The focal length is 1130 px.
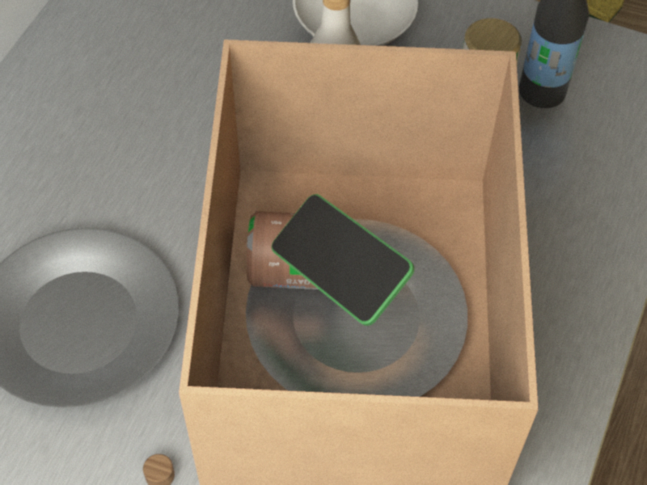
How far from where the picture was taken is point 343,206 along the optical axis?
131.2 centimetres

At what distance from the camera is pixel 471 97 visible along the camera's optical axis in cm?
120.9

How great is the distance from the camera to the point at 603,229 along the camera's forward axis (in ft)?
4.27

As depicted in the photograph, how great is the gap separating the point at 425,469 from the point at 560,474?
166mm

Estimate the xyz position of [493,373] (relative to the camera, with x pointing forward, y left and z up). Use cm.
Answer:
(116.6, -17.6, -13.6)

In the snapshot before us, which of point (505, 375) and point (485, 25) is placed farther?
point (485, 25)

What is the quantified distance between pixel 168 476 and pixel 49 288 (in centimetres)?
27.2

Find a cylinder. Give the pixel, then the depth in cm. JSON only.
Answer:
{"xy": [158, 470], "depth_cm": 111.3}

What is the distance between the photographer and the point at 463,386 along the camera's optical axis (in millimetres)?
1187

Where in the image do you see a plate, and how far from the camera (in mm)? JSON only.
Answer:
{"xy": [82, 316], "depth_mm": 1228}

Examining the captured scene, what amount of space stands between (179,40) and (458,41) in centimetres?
36.1

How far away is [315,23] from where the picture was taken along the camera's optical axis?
1.46 meters

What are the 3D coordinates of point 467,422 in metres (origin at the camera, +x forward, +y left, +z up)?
(0.966, -0.124, -0.154)

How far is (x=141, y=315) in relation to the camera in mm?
1227

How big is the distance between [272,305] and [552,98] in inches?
17.57

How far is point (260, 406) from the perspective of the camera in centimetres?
95.7

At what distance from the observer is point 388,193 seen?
132.3 centimetres

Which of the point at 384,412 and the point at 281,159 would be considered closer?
the point at 384,412

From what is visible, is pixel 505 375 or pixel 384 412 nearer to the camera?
pixel 384 412
